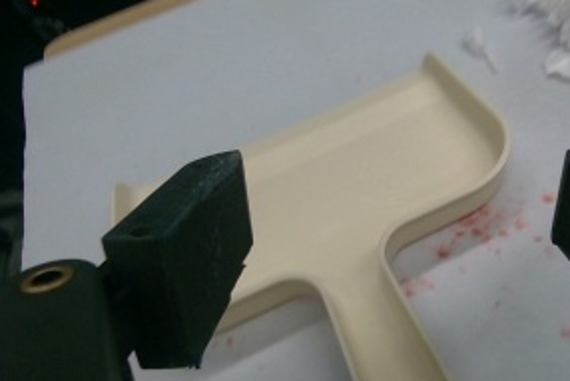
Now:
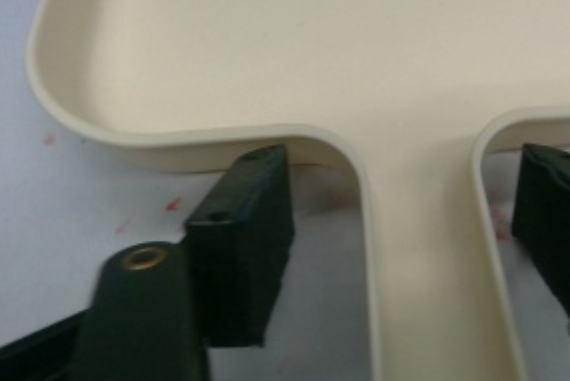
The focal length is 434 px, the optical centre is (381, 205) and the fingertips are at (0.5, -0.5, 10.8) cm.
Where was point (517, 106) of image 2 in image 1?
[401, 213]
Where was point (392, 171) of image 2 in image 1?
[339, 282]
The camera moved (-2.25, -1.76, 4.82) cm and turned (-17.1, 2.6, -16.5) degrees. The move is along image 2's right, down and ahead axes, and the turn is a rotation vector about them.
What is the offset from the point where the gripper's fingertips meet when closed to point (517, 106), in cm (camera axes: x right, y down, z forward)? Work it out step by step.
In image 1: (401, 213)
Lens distortion: small
With the camera's turn undone = (401, 213) rotated by (17.1, -2.6, 16.5) degrees = (398, 85)
Parallax in x = 398 - 517 = -119 px
Pixels from centre = 398 - 381 = 17 px
Depth = (focal length * move right - pixels from centre * move ahead) / parallax = (434 * (-2.25) - 17 * 4.82) / (-119) = (-976.5 - 81.94) / (-119) = -1058.44 / (-119) = 8.9 cm
Right of the camera = (x - centre x) * depth / focal length = (517 - 381) * 8.9 / 434 = 2.8 cm
Down from the camera = (y - centre y) * depth / focal length = (106 - 205) * 8.9 / 434 = -2.0 cm
From the fingertips = (right, down, depth) - fingertips = (2.8, -2.0, 8.9) - (0.5, -0.5, 10.8) = (2.3, -1.5, -1.9) cm
Would the fingertips close on that exact spot? no
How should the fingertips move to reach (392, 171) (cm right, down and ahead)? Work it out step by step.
In image 1: (339, 282)
Lens distortion: small
With the camera's turn undone = (339, 282) rotated by (17.1, -2.6, 16.5) degrees = (318, 135)
Parallax in x = 318 - 392 = -74 px
Pixels from centre = 318 - 381 = -63 px
Depth = (focal length * move right - pixels from centre * move ahead) / parallax = (434 * (-2.25) - (-63) * 4.82) / (-74) = (-976.5 - (-303.66)) / (-74) = -672.84 / (-74) = 9.1 cm
Right of the camera = (x - centre x) * depth / focal length = (392 - 381) * 9.1 / 434 = 0.2 cm
Down from the camera = (y - centre y) * depth / focal length = (171 - 205) * 9.1 / 434 = -0.7 cm
From the fingertips = (right, down, depth) - fingertips = (0.2, -0.7, 9.1) - (0.5, -0.5, 10.8) = (-0.3, -0.2, -1.7) cm
Would the fingertips close on that exact spot? yes
